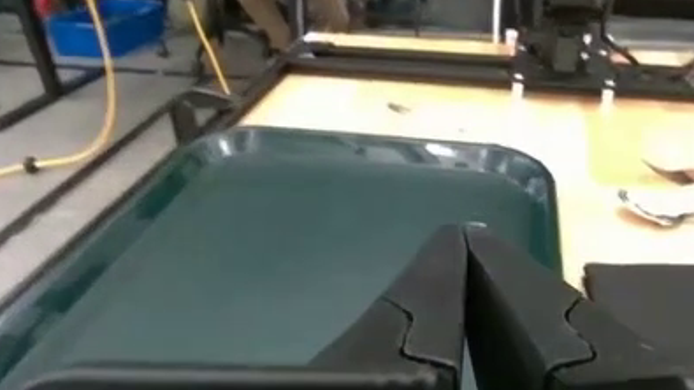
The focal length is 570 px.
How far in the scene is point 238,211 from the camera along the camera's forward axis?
0.501 meters

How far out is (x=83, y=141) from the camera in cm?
251.8

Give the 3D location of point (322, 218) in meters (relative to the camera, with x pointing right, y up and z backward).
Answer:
(-0.020, -0.019, -0.487)

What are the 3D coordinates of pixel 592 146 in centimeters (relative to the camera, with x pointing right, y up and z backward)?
(26.7, 5.2, -59.4)

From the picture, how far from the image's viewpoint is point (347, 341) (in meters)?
0.064

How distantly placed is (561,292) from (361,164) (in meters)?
0.488

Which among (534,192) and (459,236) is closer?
(459,236)

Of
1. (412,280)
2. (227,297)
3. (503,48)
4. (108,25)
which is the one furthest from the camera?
(108,25)

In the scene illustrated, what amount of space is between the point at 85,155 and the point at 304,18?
3.588ft

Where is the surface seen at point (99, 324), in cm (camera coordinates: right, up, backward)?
(-16.3, -8.4, -39.6)

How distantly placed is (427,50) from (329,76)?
152 millimetres

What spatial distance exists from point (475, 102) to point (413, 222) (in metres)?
0.284

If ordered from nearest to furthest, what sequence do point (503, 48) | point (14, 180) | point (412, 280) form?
point (412, 280) → point (503, 48) → point (14, 180)

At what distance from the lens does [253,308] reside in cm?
40.1

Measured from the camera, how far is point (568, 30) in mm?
694

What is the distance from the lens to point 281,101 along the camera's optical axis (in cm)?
72.4

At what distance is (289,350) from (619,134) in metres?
0.454

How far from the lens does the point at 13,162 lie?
2376 mm

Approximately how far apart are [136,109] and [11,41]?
4.851ft

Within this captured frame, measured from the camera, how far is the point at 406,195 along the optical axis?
51.1 cm

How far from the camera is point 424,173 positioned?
0.543m

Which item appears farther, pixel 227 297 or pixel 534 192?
pixel 534 192
